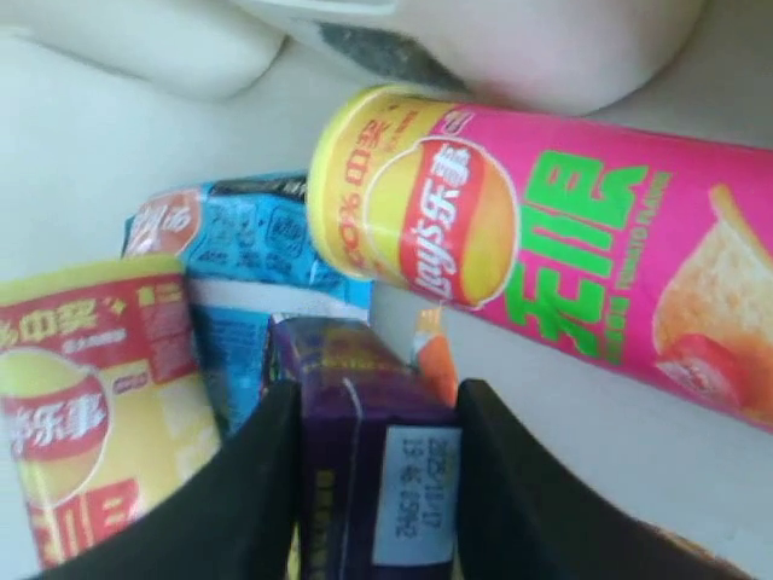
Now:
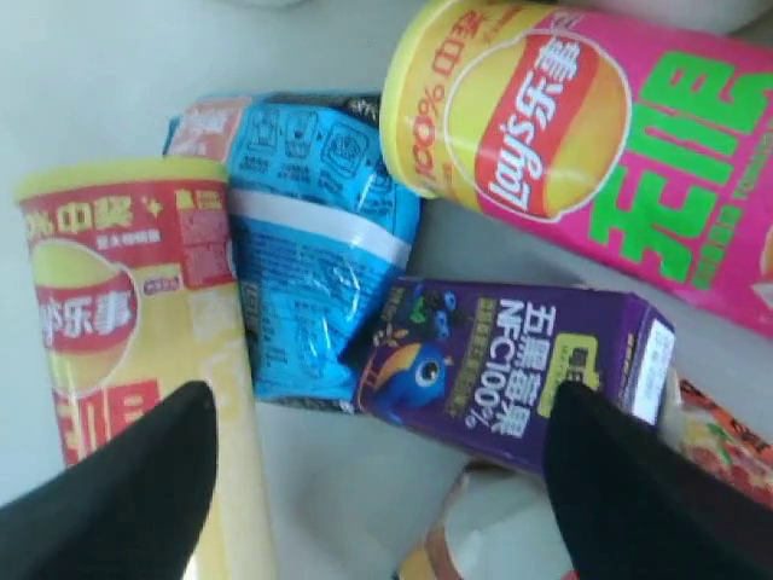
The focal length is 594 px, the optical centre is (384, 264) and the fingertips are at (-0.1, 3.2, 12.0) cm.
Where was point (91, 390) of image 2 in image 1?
[67, 498]
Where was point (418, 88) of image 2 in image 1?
[337, 196]
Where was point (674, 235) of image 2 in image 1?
[578, 320]
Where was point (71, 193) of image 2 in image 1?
[35, 302]
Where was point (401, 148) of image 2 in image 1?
[332, 246]
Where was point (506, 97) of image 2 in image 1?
[412, 203]
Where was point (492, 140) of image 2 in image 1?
[408, 242]
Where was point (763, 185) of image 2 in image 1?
[642, 277]
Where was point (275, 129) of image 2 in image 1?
[225, 221]
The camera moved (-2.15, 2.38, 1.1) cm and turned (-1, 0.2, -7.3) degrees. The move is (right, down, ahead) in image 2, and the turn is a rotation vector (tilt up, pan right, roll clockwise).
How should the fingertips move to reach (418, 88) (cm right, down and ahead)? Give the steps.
In image 1: (337, 196)
Lens distortion: small
With the camera's turn undone = (337, 196) rotated by (1, -0.2, 7.3) degrees = (345, 180)
Parallax in y = 180 - 88 = 92 px
Pixels from centre = 180 - 264 = -84 px
Depth = (focal length * move down - pixels from centre * move ahead) / parallax = (594 * 2.38 - (-84) * 1.1) / 92 = (1413.72 - (-92.4)) / 92 = 1506.12 / 92 = 16.4 cm
Right of the camera = (x - centre x) * depth / focal length = (418 - 384) * 16.4 / 594 = 0.9 cm
Down from the camera = (y - centre y) * depth / focal length = (88 - 264) * 16.4 / 594 = -4.9 cm
Offset = (right, down, depth) - fingertips = (0.9, -4.9, 16.4) - (-0.1, 3.2, 12.0) = (1.0, -8.1, 4.4) cm
If I closed now, would that point be between the fingertips? no
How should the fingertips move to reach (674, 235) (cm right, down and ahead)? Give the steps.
In image 1: (578, 320)
Lens distortion: small
With the camera's turn undone = (578, 320) rotated by (1, -0.2, 7.3) degrees = (567, 334)
Parallax in x = 567 - 674 = -107 px
Pixels from centre = 567 - 384 = 183 px
Depth = (focal length * move right - pixels from centre * move ahead) / parallax = (594 * (-2.15) - 183 * 1.1) / (-107) = (-1277.1 - 201.3) / (-107) = -1478.4 / (-107) = 13.8 cm
Right of the camera = (x - centre x) * depth / focal length = (674 - 384) * 13.8 / 594 = 6.7 cm
Down from the camera = (y - centre y) * depth / focal length = (235 - 264) * 13.8 / 594 = -0.7 cm
Offset = (right, down, depth) - fingertips = (6.7, -0.7, 13.8) - (-0.1, 3.2, 12.0) = (6.8, -3.9, 1.8) cm
If I closed now, would that point be between the fingertips? no
